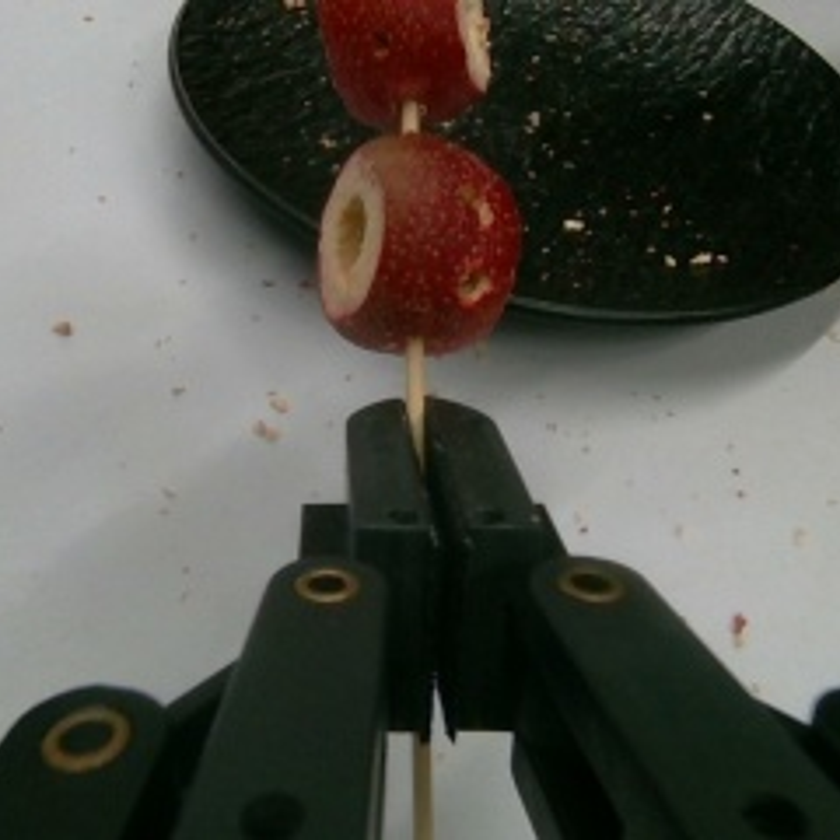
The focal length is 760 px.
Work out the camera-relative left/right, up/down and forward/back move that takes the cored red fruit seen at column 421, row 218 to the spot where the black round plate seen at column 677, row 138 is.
0.10 m to the right; 0.06 m up; 0.14 m forward.

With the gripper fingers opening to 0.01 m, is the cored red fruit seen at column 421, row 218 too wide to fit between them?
Yes.

